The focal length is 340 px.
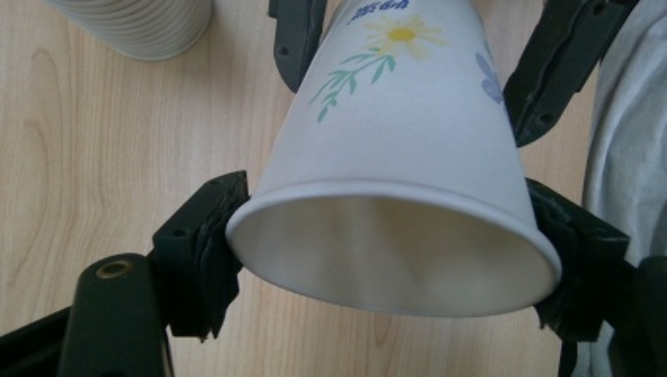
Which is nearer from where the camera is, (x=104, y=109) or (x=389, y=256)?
(x=389, y=256)

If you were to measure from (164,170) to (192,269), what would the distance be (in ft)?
0.528

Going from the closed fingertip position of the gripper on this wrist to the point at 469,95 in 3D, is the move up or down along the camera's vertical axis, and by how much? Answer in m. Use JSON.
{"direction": "up", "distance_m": 0.020}

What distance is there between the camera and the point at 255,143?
8.29 inches

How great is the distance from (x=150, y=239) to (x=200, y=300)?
161mm

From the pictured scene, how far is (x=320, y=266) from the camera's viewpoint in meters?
0.092

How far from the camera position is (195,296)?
2.74 inches

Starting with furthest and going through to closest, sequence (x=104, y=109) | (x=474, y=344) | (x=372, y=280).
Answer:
1. (x=474, y=344)
2. (x=104, y=109)
3. (x=372, y=280)

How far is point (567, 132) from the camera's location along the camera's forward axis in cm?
22.7

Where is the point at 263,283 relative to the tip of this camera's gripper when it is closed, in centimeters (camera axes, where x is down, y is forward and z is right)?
(5.7, 10.1, -5.3)

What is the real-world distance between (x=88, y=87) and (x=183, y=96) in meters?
0.055

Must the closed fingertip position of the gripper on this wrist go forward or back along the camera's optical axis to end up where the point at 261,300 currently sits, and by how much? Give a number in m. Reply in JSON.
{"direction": "forward", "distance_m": 0.102}

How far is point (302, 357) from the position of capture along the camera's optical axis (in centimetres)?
21.7

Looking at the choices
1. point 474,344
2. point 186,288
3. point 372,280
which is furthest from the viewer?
point 474,344

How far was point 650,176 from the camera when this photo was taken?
0.219 meters

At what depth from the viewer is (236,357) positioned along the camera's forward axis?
21.3cm

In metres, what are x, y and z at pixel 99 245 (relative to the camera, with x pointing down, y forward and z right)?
(0.035, 0.205, -0.141)

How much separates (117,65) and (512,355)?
0.313 m

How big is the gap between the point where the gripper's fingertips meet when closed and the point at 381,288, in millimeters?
31

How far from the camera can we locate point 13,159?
0.200 m

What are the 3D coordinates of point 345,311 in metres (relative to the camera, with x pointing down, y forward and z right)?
(0.079, 0.218, 0.008)

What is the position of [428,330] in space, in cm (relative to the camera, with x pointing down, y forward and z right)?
(9.3, 22.3, 6.2)

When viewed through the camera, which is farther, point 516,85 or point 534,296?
point 516,85

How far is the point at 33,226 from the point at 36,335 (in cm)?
19.1

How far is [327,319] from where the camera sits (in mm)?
217

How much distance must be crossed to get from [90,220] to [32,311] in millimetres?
64

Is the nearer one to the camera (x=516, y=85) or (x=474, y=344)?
(x=516, y=85)
